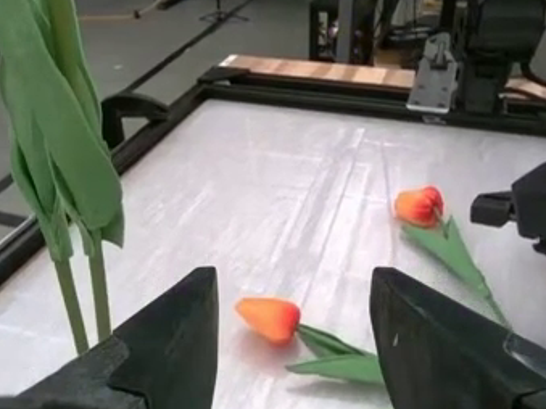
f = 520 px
Operator: Where along the depth axis is the spot at (500, 229), counting from the camera in mm?
Robot: 481
Operator: camera to the spot at (347, 380) distance pls
[mm]
Robot: 347
Operator: Distance between the spot at (347, 380) and the spot at (475, 126) please
[mm]
Robot: 414
Operator: Work out whether the spot at (137, 73) or the spot at (134, 338) is the more distant one.
Robot: spot at (137, 73)
Operator: I'm trying to figure out if the spot at (100, 58) or the spot at (475, 126) is closer to the camera. Which?
Robot: spot at (475, 126)
Operator: What's the distance from my viewpoint to the spot at (282, 290) in mm?
Robot: 419
Operator: need distance the spot at (500, 229) to the spot at (282, 290)
[mm]
Robot: 212
